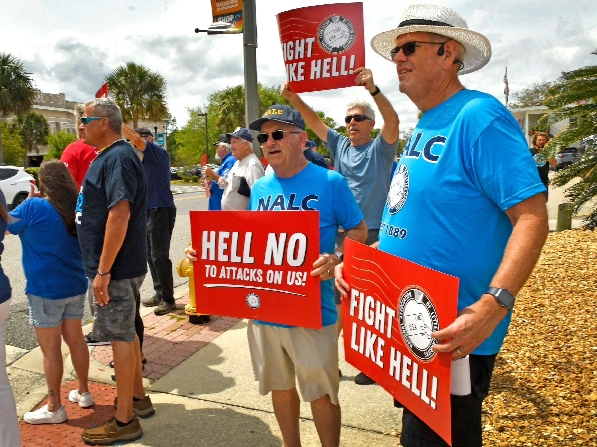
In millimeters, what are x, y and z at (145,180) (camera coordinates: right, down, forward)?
(-1041, -295, 3186)

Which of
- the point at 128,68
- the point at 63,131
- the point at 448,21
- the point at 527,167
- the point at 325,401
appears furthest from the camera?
the point at 63,131

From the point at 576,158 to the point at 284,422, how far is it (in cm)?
419

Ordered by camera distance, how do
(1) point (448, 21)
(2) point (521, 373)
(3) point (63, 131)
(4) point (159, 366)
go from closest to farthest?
(1) point (448, 21) < (2) point (521, 373) < (4) point (159, 366) < (3) point (63, 131)

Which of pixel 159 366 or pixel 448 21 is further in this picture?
pixel 159 366

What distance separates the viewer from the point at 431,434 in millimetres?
1745

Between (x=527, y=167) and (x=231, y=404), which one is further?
(x=231, y=404)

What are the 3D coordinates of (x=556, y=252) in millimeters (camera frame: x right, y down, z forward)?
(3695, 415, 6756)

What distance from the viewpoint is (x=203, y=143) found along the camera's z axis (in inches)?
2463

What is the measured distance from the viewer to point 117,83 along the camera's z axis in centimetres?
3813

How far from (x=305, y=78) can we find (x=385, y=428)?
2.58m

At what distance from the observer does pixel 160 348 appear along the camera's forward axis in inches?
176

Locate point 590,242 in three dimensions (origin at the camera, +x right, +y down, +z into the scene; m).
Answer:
(4.46, 0.29, 7.18)

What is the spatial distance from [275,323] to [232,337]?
7.77 ft

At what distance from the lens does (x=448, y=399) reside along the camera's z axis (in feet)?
5.12

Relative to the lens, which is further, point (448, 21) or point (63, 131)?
point (63, 131)

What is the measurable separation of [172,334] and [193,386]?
3.83 ft

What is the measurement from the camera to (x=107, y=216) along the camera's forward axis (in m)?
2.98

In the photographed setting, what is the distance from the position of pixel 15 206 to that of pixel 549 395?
18061mm

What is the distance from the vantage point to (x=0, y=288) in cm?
260

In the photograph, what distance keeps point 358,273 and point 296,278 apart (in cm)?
50

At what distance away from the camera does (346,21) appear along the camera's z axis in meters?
3.48

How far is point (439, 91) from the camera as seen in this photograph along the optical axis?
73.6 inches
